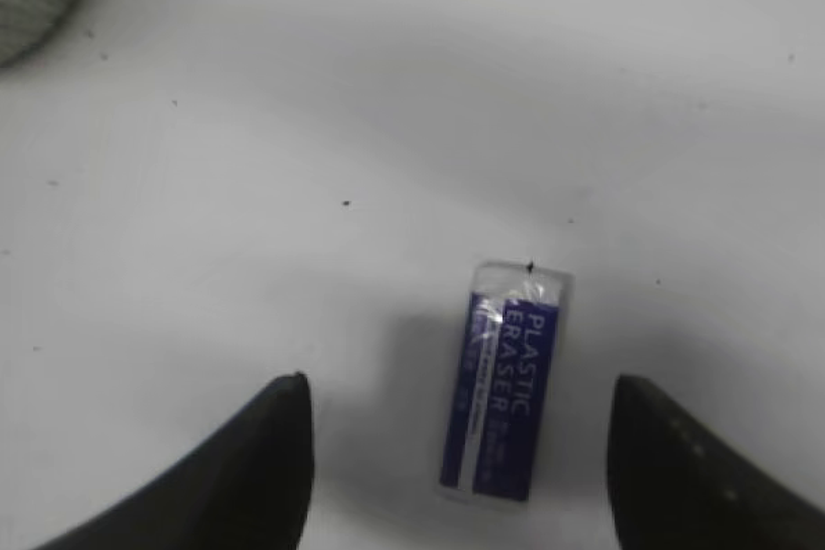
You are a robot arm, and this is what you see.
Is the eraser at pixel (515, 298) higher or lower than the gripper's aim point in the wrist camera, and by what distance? Should be 0.8 cm up.
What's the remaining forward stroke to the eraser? Looks like 4.1 cm.
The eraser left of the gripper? No
